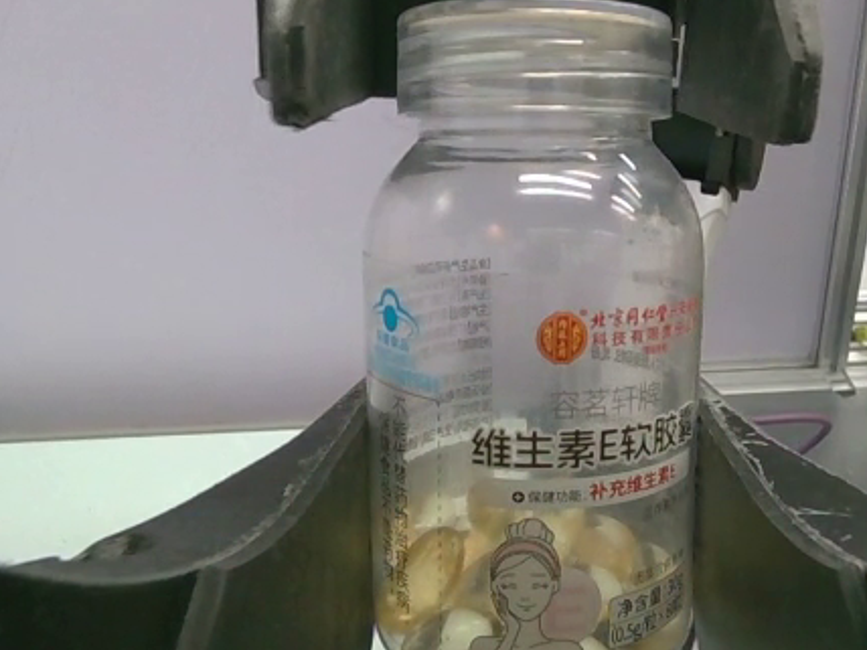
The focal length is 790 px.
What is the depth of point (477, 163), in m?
0.104
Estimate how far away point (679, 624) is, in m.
0.121
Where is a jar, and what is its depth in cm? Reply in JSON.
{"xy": [533, 252], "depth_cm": 10.0}
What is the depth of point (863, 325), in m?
0.936
